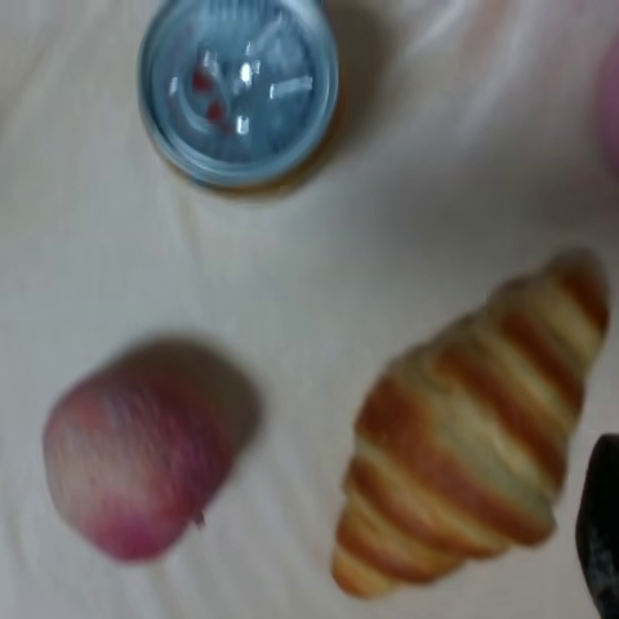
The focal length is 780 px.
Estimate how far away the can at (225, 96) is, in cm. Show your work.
Actual size ≈ 6.0 cm
Edge pixels: (139, 96), (341, 96)
Size in pixels = 341 - 139 = 202 px
Depth = focal length × actual size / size in pixels = 780 × 6.0 / 202 = 23.2 cm
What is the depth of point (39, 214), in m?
0.33
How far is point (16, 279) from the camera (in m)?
0.34
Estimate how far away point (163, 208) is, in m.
0.33
